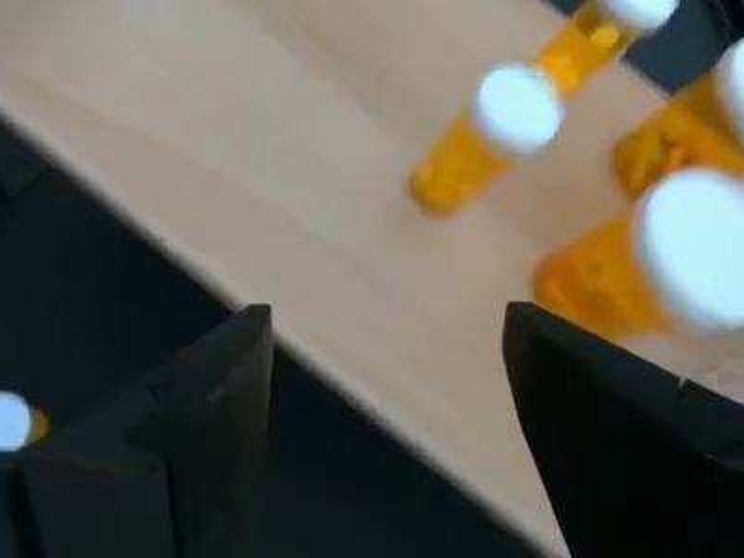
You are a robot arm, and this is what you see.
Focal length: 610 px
Prompt: In pixel coordinates where y counts downward from the top row, which of the white cap at pixel <712, 249> or the small orange bottle at pixel <507, 125> has the larger y value?
Response: the white cap

Prompt: If the camera were centred on the white cap at pixel <712, 249> and should pan to centre the small orange bottle at pixel <507, 125>, which pan direction would be an error, right or left?
Response: right

Prompt: Should the gripper head right in the camera's view if it wants to get sideways closer to the white cap at pixel <712, 249>?
Response: yes

Prompt: If each object's y is its pixel distance from the top edge of the image, which is farther from zero, the white cap at pixel <712, 249> or the small orange bottle at pixel <507, 125>?
Response: the white cap

Prompt: Which way, left or right, is the correct direction to pan the camera to centre the small orange bottle at pixel <507, 125>?
Response: right

